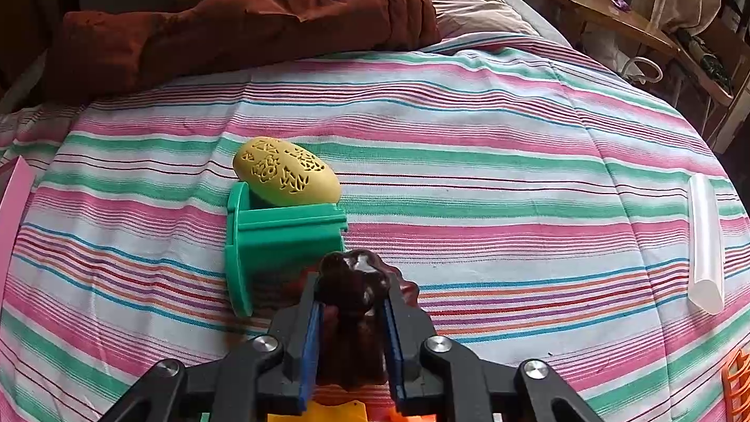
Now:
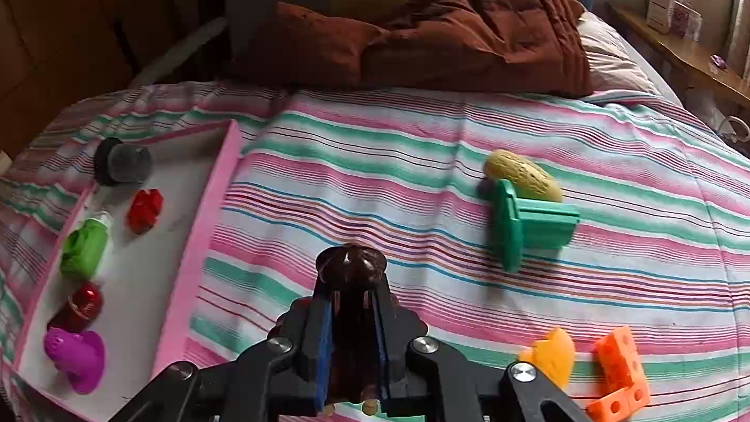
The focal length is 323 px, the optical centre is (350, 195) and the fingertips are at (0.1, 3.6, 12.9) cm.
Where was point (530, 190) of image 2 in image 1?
[281, 190]
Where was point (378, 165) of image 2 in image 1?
[130, 182]
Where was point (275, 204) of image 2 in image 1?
[42, 246]
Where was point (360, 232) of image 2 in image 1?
[97, 270]
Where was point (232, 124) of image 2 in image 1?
[18, 162]
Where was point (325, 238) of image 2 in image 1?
[74, 280]
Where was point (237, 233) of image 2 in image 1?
[18, 282]
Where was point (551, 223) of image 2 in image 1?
[284, 243]
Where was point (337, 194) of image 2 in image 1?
[87, 225]
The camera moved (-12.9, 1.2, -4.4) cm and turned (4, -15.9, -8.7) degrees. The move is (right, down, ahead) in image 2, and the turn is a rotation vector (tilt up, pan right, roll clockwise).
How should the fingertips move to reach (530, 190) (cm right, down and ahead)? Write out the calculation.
Same point in image 1: (281, 190)
Lens distortion: too large to triangulate
Depth by eye ≈ 22.5 cm
Right of the camera ≈ 14.0 cm
Down from the camera ≈ -0.4 cm
From the fingertips = (right, down, depth) − fingertips = (14.0, -0.4, 22.5) − (0.1, 3.6, 12.9) = (13.9, -4.0, 9.6) cm
Between the fingers? no
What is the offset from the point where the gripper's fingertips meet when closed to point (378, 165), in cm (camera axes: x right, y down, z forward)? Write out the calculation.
Same point in image 1: (130, 182)
Lens distortion: too large to triangulate
Depth by eye ≈ 28.8 cm
Right of the camera = (x − centre x) × depth ÷ focal length = (378 − 350) × 28.8 ÷ 323 = 2.5 cm
Down from the camera = (y − centre y) × depth ÷ focal length = (165 − 195) × 28.8 ÷ 323 = -2.7 cm
From the fingertips = (right, down, depth) − fingertips = (2.5, -2.7, 28.8) − (0.1, 3.6, 12.9) = (2.4, -6.3, 15.9) cm
Between the fingers? no
